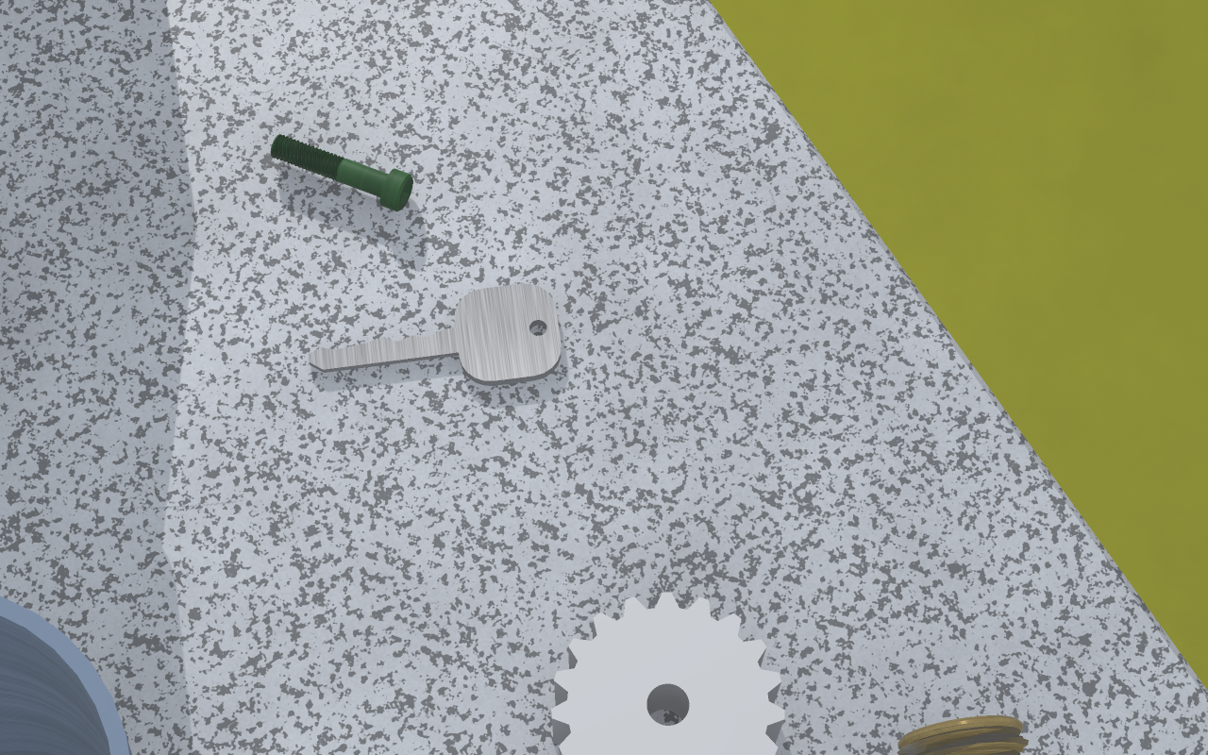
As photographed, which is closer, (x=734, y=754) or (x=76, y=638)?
(x=734, y=754)

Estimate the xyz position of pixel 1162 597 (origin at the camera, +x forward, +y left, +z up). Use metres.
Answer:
(1.114, -0.307, -0.121)

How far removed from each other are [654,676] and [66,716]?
11.5 centimetres

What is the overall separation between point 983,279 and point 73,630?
83.3 centimetres

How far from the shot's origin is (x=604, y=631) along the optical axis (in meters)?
0.41

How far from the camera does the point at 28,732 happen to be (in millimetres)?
397

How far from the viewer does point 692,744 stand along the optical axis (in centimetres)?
40.5

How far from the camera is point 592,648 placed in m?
0.41

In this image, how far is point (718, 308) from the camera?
467 mm

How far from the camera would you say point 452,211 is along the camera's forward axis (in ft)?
1.56

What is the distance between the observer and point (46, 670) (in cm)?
35.8

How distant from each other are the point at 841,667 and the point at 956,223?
31.55 inches

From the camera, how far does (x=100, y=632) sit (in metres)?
0.44

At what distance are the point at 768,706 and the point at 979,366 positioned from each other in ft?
2.57

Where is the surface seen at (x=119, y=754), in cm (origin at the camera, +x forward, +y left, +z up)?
(33.4, 8.0, -6.2)

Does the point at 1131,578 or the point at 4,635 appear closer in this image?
the point at 4,635

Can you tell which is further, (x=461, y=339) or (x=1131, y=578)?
(x=1131, y=578)
